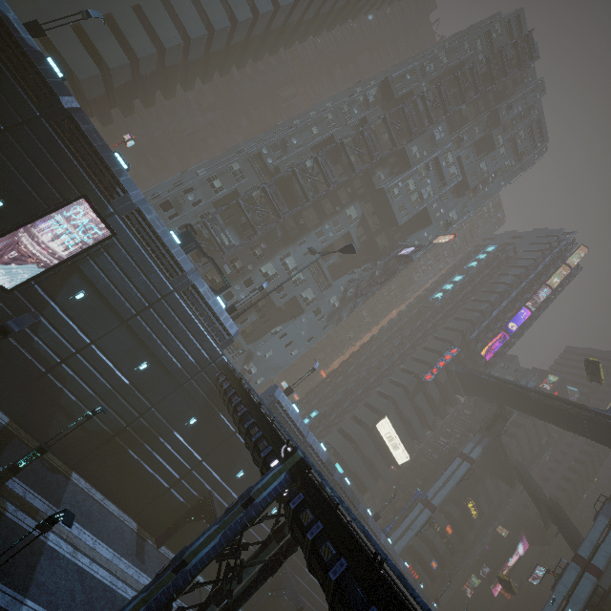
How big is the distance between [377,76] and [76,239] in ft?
158

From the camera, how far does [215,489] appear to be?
2466 centimetres

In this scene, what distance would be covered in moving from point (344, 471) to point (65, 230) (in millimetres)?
44958

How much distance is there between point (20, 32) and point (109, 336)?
1766cm

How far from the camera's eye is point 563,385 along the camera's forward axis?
69000 mm

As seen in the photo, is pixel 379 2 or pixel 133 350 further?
pixel 379 2

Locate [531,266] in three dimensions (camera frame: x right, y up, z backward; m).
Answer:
(44.97, 7.70, -60.84)

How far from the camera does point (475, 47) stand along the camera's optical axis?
5053 cm

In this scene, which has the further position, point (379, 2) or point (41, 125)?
point (379, 2)

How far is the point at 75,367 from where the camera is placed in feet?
63.7

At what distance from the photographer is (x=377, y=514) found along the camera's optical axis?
3772 cm

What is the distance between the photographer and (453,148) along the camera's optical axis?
51031 mm

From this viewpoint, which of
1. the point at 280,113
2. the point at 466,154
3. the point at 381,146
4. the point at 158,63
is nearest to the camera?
the point at 158,63

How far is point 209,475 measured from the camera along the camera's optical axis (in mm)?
24297

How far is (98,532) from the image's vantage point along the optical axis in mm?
18516

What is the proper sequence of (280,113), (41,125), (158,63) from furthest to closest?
(280,113), (158,63), (41,125)

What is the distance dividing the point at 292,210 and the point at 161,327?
22.4m

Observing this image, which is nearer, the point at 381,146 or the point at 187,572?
the point at 187,572

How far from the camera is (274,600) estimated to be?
95.0 ft

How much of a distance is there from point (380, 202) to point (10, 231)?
1579 inches

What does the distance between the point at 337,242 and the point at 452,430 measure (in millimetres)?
46468

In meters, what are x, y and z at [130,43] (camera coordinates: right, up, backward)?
(-17.15, 25.65, -29.91)

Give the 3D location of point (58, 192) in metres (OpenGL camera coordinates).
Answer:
(-14.63, 6.71, -18.11)
